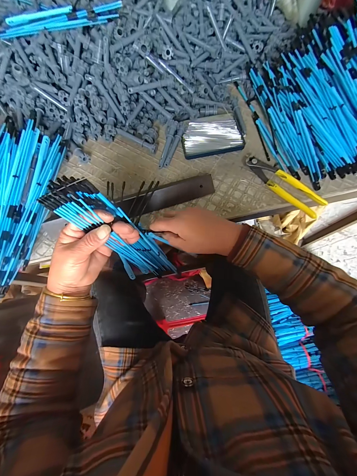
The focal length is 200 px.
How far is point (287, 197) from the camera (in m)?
0.374
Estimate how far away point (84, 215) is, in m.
0.282
